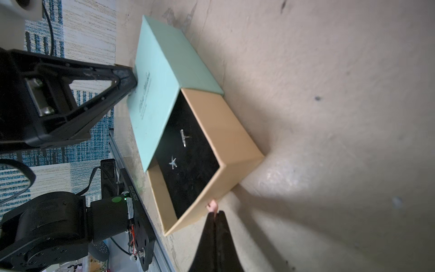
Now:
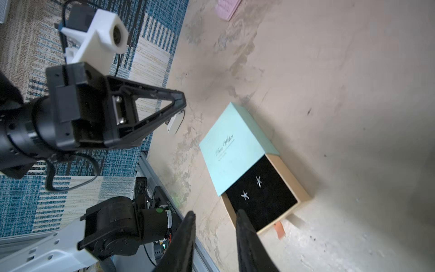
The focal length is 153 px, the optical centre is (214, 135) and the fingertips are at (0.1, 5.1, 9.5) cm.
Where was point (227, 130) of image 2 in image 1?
[145, 67]
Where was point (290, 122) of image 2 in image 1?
[249, 41]
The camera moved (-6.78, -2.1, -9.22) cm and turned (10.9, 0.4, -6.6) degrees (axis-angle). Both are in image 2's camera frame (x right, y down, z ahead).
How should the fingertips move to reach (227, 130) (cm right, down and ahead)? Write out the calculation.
Same point in image 1: (145, 67)
Lens distortion: small
With the camera's turn undone = (145, 67) rotated by (-10.9, -0.4, 6.6) degrees = (154, 92)
Disparity in x = 154 − 227 = -73 px
Pixels from centre = 154 − 214 = -60 px
Depth = (focal length × move right − pixels from centre × move ahead) ÷ disparity = (153 × (-6.78) − (-60) × (-9.22)) ÷ (-73) = (-1037.34 − 553.2) ÷ (-73) = -1590.54 ÷ (-73) = 21.8 cm
Right of the camera = (x − centre x) × depth ÷ focal length = (227 − 214) × 21.8 ÷ 153 = 1.9 cm
Down from the camera = (y − centre y) × depth ÷ focal length = (130 − 135) × 21.8 ÷ 153 = -0.7 cm
From the fingertips = (right, down, depth) − fingertips = (1.9, -0.7, 21.8) − (0.1, 5.1, 9.5) = (1.8, -5.8, 12.3) cm
If I closed now, would that point be between the fingertips? no
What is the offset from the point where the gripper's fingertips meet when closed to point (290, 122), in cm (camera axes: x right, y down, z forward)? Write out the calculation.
Same point in image 1: (249, 41)
Lens distortion: small
With the camera's turn undone = (249, 41) rotated by (-10.9, -0.4, 6.6) degrees = (253, 81)
Disparity in y = 81 − 122 = -41 px
Pixels from centre = 81 − 135 = -54 px
Depth = (focal length × move down − pixels from centre × move ahead) ÷ disparity = (153 × (-2.1) − (-54) × (-9.22)) ÷ (-41) = (-321.3 − 497.88) ÷ (-41) = -819.18 ÷ (-41) = 20.0 cm
Right of the camera ≈ 10.0 cm
Down from the camera ≈ -1.5 cm
From the fingertips = (right, down, depth) − fingertips = (10.0, -1.5, 20.0) − (0.1, 5.1, 9.5) = (9.9, -6.6, 10.5) cm
If I closed now, would that point be between the fingertips? no
